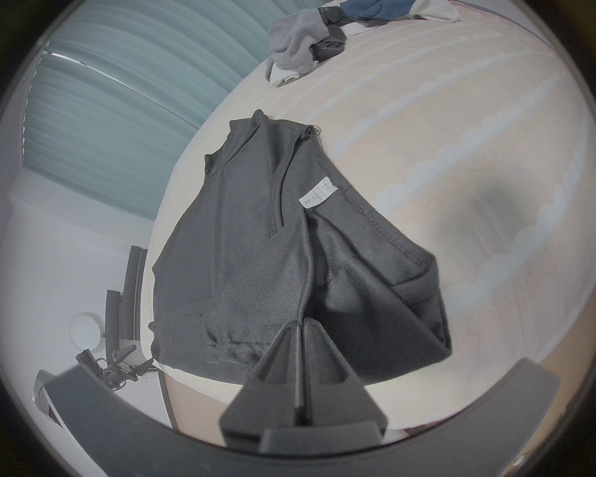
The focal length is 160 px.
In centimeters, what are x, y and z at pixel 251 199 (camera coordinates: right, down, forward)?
(-5.6, -4.8, 19.0)

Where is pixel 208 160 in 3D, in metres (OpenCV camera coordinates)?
(-0.211, -0.185, 0.326)

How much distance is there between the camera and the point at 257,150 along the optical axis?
21.8cm

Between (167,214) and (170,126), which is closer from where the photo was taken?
(167,214)

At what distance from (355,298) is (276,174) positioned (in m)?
0.14

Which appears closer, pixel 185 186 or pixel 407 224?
pixel 407 224

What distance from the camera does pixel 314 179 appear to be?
0.470ft

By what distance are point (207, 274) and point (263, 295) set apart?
132mm

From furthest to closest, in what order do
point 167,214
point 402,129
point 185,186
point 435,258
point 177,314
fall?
1. point 167,214
2. point 185,186
3. point 177,314
4. point 402,129
5. point 435,258

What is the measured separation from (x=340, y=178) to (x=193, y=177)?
527 mm

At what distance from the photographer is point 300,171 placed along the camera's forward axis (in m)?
0.16

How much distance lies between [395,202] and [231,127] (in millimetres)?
403

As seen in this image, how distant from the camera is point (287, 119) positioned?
20.6 cm

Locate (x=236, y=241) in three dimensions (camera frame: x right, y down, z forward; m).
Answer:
(-0.073, 0.004, 0.185)

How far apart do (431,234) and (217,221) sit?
10.03 inches

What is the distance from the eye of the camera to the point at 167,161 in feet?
4.38

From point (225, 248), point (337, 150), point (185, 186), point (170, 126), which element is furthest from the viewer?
point (170, 126)

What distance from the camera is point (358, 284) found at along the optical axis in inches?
3.47

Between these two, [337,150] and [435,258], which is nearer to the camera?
[435,258]

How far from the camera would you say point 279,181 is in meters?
0.17

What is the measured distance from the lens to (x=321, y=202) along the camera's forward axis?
0.13 metres

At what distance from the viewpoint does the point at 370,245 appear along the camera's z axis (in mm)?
99

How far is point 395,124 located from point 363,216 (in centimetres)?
9.2
